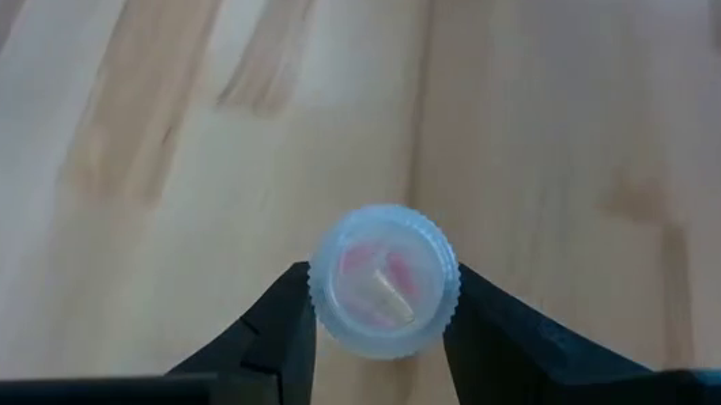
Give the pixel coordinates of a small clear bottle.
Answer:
(382, 282)

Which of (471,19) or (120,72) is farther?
(471,19)

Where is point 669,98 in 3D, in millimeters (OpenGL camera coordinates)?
(144, 48, -211)

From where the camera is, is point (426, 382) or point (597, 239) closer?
point (426, 382)

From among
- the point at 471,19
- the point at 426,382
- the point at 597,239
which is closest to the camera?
the point at 426,382

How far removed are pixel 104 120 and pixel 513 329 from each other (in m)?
0.181

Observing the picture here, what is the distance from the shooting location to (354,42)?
0.205 m

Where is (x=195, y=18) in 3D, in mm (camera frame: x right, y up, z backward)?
(-76, 84, -201)

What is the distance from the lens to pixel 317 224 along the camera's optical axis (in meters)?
0.177

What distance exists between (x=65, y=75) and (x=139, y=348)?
0.121 metres

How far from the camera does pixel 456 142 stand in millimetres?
194

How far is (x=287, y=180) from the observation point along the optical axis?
18.1 cm

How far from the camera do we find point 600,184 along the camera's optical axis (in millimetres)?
194

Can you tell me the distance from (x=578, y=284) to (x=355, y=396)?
9.9cm

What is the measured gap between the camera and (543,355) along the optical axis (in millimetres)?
63

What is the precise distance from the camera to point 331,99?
0.195 metres

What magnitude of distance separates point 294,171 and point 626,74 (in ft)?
0.533

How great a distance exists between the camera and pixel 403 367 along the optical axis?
163 mm
